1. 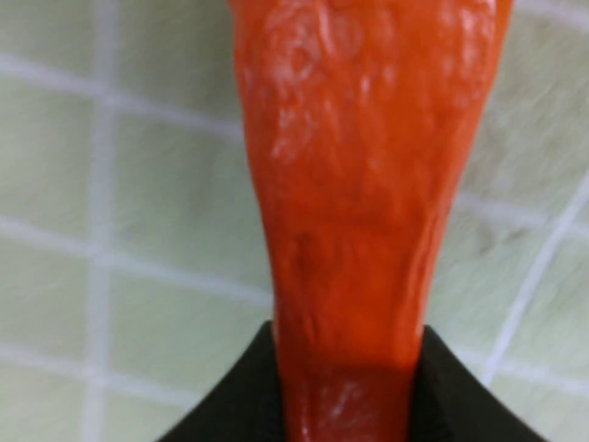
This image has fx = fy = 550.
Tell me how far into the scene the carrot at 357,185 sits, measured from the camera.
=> 2.9 in
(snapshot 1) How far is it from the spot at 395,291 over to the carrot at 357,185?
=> 0.7 in
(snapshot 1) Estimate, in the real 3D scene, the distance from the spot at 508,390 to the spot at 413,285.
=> 2.8 in
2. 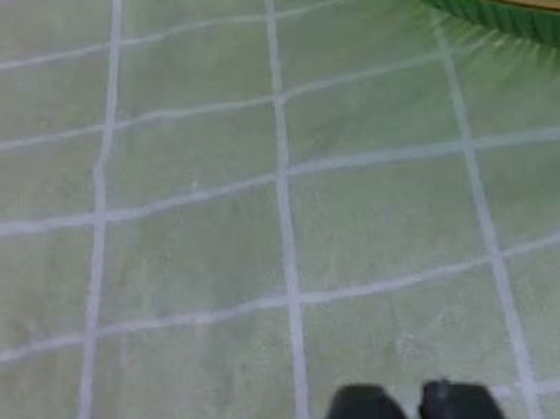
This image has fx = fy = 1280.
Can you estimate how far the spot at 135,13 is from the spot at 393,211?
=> 5.0 in
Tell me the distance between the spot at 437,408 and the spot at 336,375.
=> 6.6 in
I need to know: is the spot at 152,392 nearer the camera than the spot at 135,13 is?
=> Yes
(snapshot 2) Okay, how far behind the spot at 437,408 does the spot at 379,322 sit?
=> 6.9 in
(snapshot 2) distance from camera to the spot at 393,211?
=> 12.2 in
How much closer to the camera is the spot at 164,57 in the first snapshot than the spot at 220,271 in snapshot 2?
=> 7.8 in
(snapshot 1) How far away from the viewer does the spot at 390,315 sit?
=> 3.2 in
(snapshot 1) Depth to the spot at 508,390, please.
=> 5.2 in
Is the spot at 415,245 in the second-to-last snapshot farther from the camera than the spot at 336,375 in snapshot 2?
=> No
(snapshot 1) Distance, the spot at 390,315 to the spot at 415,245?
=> 0.5 in
